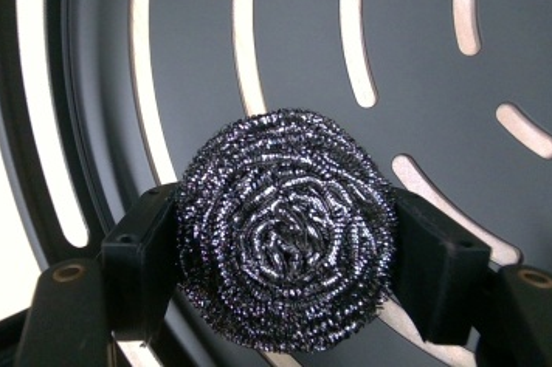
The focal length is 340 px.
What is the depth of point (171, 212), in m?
0.082
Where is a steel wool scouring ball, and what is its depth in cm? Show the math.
Location: (287, 216)
Edges: (179, 230), (393, 230)
Size in pixels = 393 - 179 = 214 px
Actual size ≈ 4.6 cm
Distance from the camera = focal length · actual size / size in pixels = 340 · 4.6 / 214 = 7.3 cm
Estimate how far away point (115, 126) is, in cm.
13.1
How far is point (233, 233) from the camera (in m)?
0.068
